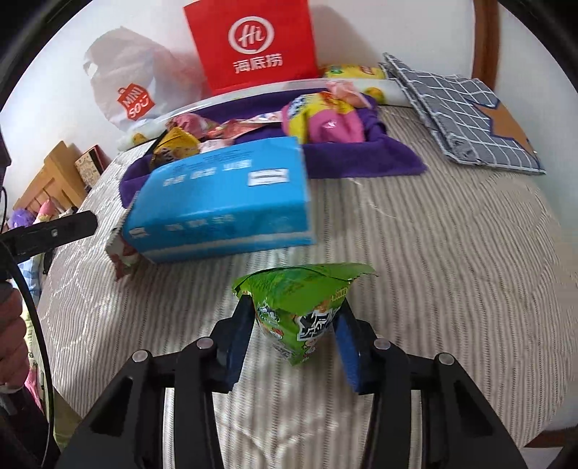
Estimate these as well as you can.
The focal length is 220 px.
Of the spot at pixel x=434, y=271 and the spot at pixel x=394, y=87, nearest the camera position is the spot at pixel x=434, y=271.
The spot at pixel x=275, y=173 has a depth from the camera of 0.15 meters.
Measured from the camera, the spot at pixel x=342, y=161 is 0.20 meters away.
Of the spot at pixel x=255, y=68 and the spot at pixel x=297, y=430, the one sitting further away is the spot at pixel x=255, y=68.
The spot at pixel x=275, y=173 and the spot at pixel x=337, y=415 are 0.17 meters apart.
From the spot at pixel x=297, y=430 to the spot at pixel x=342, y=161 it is 0.23 meters.
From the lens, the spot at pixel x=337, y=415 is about 0.11 meters away.
